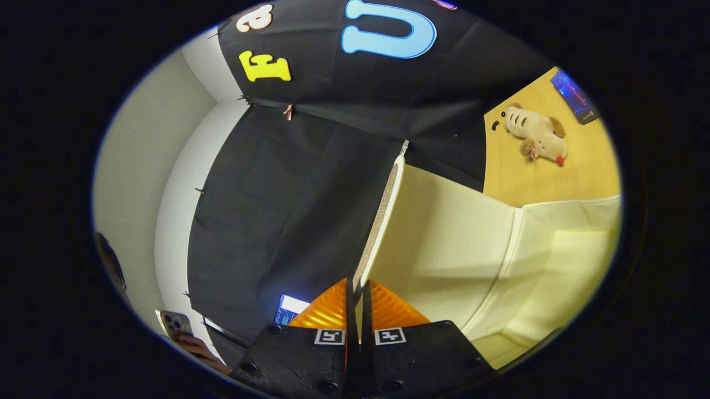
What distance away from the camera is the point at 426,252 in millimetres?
167

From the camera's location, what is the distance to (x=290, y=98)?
2.893 ft

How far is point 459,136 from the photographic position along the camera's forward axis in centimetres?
77.6

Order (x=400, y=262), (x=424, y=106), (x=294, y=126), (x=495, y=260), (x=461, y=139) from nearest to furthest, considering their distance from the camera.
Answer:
1. (x=400, y=262)
2. (x=495, y=260)
3. (x=424, y=106)
4. (x=461, y=139)
5. (x=294, y=126)

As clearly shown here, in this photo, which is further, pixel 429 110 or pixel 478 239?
pixel 429 110

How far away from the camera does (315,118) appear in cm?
96.1

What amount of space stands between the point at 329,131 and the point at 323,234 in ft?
2.145

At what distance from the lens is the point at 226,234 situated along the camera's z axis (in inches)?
31.84

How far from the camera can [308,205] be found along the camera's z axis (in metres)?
0.844

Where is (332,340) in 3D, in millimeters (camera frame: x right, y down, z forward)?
(-13, 69, 59)

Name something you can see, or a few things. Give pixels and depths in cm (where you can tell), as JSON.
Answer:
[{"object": "black cloth wall", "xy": [277, 221], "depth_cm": 83.4}, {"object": "dark blue flat packet", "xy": [574, 97]}, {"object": "lit screen", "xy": [291, 307], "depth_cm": 68.0}, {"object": "wooden counter", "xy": [532, 177]}, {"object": "pale plain wall", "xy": [133, 182]}, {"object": "plush toy animal", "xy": [535, 136]}]

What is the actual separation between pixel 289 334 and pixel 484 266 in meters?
0.226

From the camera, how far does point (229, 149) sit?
90.0cm

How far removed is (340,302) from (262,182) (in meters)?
0.952

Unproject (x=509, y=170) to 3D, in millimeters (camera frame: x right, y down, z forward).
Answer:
(429, -120, 383)

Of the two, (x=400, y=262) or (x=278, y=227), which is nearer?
(x=400, y=262)

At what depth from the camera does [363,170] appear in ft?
2.930

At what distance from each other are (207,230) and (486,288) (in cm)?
126.2
